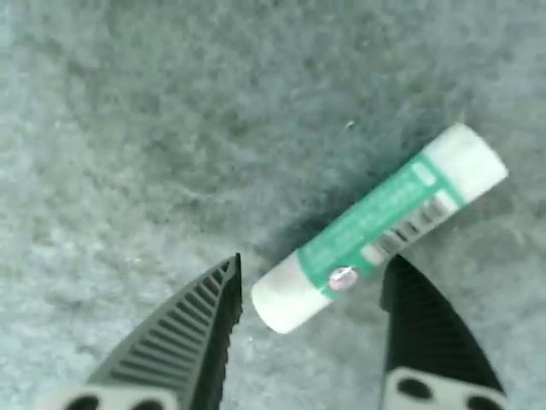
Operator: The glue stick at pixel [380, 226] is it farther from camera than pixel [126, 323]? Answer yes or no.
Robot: no
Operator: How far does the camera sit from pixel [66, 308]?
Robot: approx. 14.4 cm
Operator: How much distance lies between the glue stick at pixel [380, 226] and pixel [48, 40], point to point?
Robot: approx. 10.4 cm
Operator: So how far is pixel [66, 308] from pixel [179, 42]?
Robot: approx. 10.5 cm
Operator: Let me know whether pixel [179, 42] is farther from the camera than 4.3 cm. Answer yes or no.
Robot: yes
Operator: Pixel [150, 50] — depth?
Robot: approx. 10.3 cm
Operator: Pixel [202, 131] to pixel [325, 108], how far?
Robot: approx. 3.7 cm
